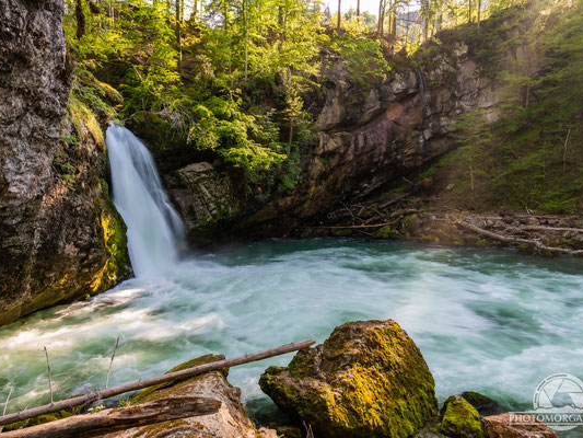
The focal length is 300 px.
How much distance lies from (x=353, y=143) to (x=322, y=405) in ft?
50.0

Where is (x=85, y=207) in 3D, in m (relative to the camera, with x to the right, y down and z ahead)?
(-4.17, -0.23, 6.13)

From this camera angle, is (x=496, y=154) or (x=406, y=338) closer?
(x=406, y=338)

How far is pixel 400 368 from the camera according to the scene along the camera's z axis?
343 centimetres

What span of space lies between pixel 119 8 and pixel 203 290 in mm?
10758

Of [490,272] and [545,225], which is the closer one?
[490,272]

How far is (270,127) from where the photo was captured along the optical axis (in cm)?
1249

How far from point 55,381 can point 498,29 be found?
24845 mm

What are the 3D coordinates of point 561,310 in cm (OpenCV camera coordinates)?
(639, 216, 699)

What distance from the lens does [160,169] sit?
10460 mm

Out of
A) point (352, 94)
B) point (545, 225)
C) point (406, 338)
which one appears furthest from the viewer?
point (352, 94)

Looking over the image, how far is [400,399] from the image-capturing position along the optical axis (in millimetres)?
3169

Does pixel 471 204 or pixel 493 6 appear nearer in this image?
pixel 471 204

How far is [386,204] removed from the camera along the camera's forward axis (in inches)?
727

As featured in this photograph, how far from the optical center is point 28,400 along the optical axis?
3.83 m

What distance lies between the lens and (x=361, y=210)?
17680 millimetres

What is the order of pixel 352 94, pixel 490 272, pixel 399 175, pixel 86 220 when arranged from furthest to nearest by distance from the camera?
pixel 399 175 → pixel 352 94 → pixel 490 272 → pixel 86 220

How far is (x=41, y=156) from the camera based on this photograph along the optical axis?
389cm

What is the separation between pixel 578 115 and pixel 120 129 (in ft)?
71.9

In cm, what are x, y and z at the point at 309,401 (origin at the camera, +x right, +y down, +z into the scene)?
(18, 183, 300)

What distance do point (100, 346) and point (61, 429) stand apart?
3659 mm

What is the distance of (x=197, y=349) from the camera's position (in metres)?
5.27

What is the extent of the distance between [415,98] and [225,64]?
448 inches
